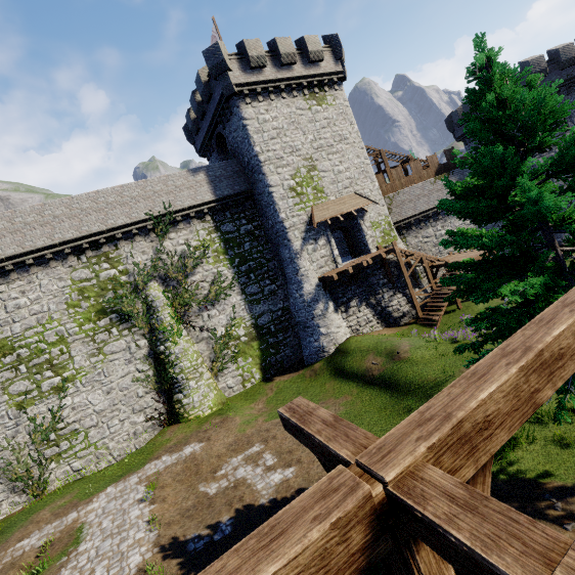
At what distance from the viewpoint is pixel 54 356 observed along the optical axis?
19467 mm

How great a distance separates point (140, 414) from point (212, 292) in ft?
29.7

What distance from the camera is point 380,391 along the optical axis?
17.7 metres

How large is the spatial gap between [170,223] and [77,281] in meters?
6.84

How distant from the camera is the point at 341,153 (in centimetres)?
2549

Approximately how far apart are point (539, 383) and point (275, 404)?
20.4 metres

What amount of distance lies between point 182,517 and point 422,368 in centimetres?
1260

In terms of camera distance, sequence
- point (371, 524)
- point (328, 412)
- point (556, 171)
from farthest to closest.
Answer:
point (556, 171) > point (328, 412) > point (371, 524)

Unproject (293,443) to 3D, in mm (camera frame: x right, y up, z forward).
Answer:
(255, -7464, 16150)

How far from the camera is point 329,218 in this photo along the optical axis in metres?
25.6

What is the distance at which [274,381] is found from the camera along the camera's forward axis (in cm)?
2403

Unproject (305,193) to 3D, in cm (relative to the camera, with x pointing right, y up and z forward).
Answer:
(131, 696, 2390)

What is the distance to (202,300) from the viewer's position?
22.9 m

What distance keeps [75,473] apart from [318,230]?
21.7m

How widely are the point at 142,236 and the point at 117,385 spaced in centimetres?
968

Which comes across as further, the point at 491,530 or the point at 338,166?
the point at 338,166

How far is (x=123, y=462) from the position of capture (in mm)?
18953

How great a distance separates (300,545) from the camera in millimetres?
1459

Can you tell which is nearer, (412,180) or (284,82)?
(284,82)

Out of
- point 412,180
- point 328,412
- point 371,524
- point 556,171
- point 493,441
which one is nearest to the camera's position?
point 371,524

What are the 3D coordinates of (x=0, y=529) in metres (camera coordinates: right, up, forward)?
(-14.10, -11.83, 16.43)

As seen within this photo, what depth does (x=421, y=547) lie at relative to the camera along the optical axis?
68.3 inches

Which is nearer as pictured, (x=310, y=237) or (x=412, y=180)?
(x=310, y=237)
